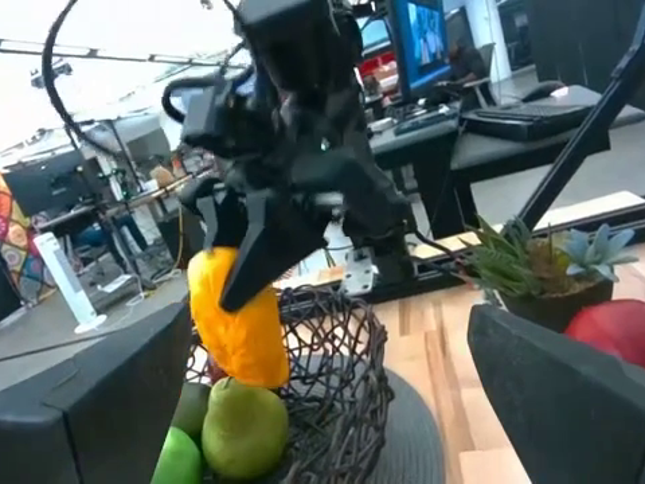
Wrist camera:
The green pear near 246,422 has a depth from the camera of 0.359 m.
I need to move sideways to line up with the green pear near 246,422, and the move is 0.049 m left.
In the gripper's camera frame, the direction toward the green pear near 246,422 is down.
